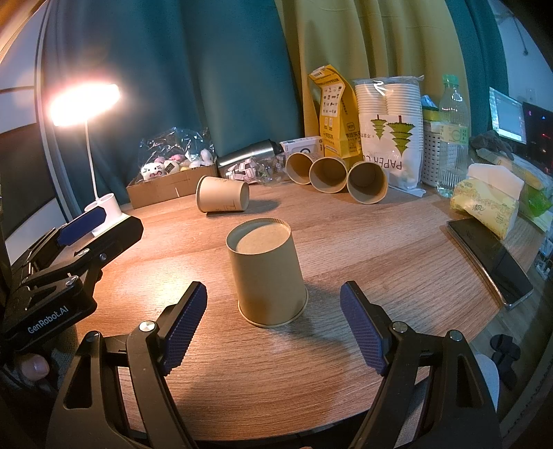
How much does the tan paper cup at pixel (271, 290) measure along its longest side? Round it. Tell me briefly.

I'd put the tan paper cup at pixel (271, 290) at 0.10 m.

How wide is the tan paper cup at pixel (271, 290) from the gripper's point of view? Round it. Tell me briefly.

Probably around 0.05 m.

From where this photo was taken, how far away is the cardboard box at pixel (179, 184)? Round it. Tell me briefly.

It's 0.49 m away.

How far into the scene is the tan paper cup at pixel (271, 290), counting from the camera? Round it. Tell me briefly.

It's roughly 0.16 m from the lens.

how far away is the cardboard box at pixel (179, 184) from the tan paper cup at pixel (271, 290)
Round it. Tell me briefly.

My estimate is 0.44 m.

